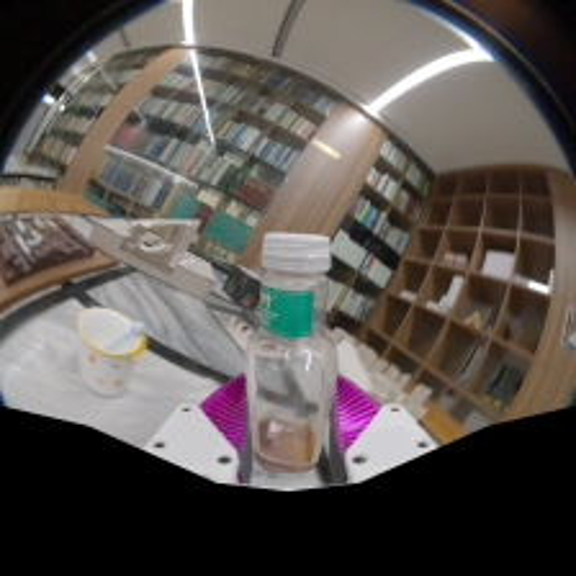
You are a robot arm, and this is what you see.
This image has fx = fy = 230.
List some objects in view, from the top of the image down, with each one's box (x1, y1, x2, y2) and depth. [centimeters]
- book: [265, 103, 285, 121], 190.7 cm
- book: [167, 190, 201, 219], 200.5 cm
- book: [195, 203, 213, 234], 206.0 cm
- light blue spoon: [103, 321, 144, 352], 24.0 cm

